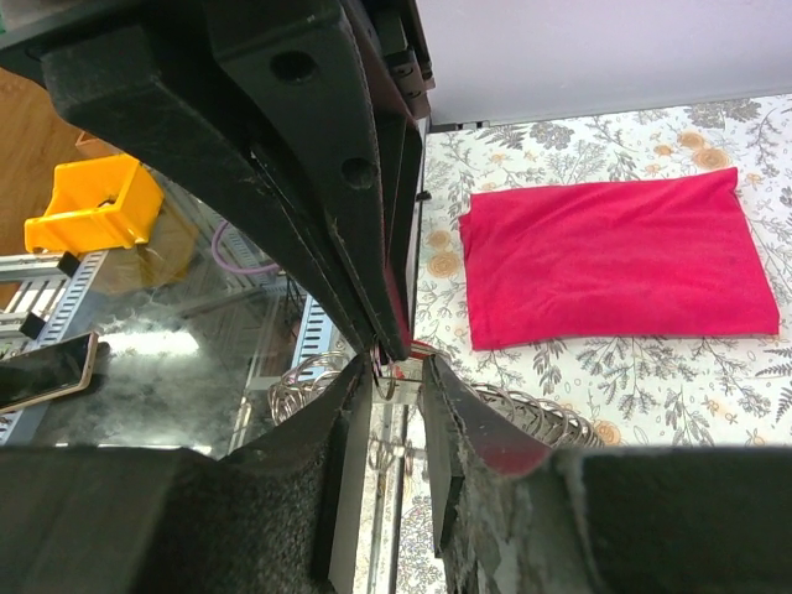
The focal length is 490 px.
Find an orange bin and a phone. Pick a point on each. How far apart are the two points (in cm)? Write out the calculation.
Orange bin: at (92, 212), depth ~ 64.2 cm
Phone: at (45, 371), depth ~ 58.7 cm
Difference across the image ~ 20.7 cm
Depth difference = 64.2 - 58.7 = 5.5 cm
Straight-line distance = sqrt(difference across the image**2 + depth difference**2) = sqrt(20.7**2 + 5.5**2) = 21.4 cm
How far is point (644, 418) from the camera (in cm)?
43.2
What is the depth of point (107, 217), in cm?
64.6
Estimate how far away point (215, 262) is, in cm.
65.5
